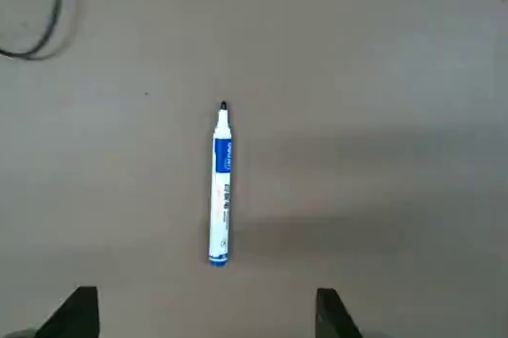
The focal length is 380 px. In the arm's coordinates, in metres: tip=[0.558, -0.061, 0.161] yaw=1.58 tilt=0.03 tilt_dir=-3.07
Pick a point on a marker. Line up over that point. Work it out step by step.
Marker: at (222, 138)
Where the gripper would land: (222, 214)
Offset right in the image ≈ 0.001 m
Offset up in the image ≈ 0.064 m
Image right, in the arm's axes = (cos(yaw), sin(yaw)) = (cos(1.58), sin(1.58)) = (-0.009, 1.000)
Image up, in the arm's axes = (-sin(yaw), cos(yaw)) = (-1.000, -0.009)
Move = offset right × image right + offset up × image up = 0.001 × (-0.009, 1.000) + 0.064 × (-1.000, -0.009) = (-0.064, 0.000) m
New position = tip + move = (0.558, -0.061) + (-0.064, 0.000) = (0.494, -0.061) m
Distance to move = √((-0.064)² + 0.000²) = 0.064 m
Lined up already (within 0.02 m)? 0.064 ≥ 0.02, so no
